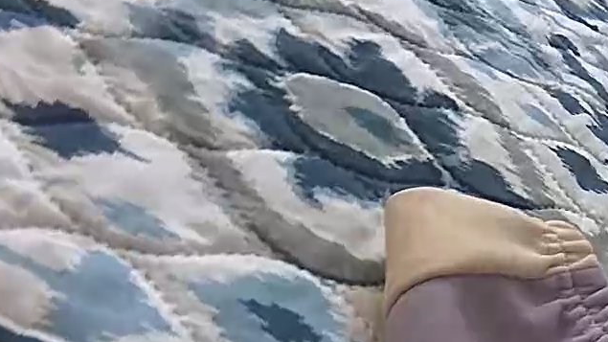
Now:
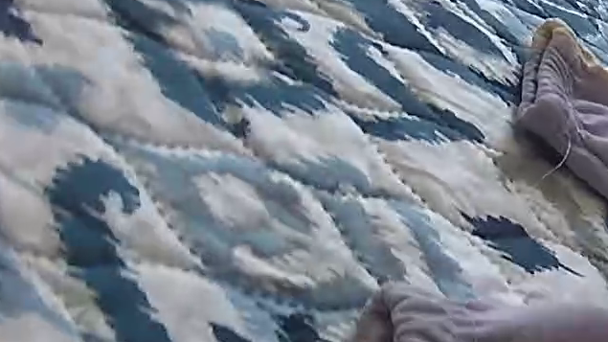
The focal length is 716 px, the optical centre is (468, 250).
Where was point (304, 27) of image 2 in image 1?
out of view
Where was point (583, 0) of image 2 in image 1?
out of view
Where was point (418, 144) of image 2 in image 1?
out of view
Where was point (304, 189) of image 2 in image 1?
out of view
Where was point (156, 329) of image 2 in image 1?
out of view
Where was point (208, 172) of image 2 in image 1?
out of view
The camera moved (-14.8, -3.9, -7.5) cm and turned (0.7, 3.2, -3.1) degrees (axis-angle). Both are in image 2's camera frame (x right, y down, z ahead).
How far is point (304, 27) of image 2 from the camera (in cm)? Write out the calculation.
Match in image 1: out of view, so can't triangulate
Depth ≈ 25.5 cm
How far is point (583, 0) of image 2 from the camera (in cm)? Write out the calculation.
Match in image 1: out of view, so can't triangulate
Depth ≈ 45.9 cm
